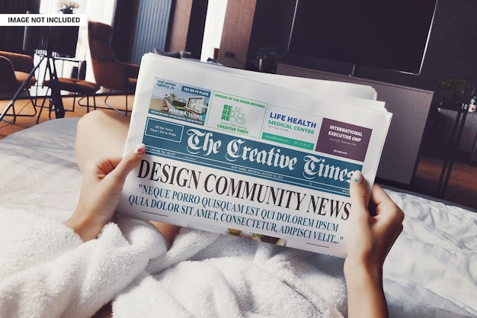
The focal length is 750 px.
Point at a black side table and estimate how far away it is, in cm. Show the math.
Pixel: (451, 144)
Edge pixels: (441, 198), (459, 102)
Apparent span = sqrt((459 - 441)^2 + (198 - 102)^2) = 98 px
Physical span ≈ 47.2 cm
Depth = focal length * physical span / apparent span = 750 * 47.2 / 98 = 361.2 cm
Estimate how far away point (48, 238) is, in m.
1.329
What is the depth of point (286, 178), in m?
1.358
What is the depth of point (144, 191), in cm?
135.6
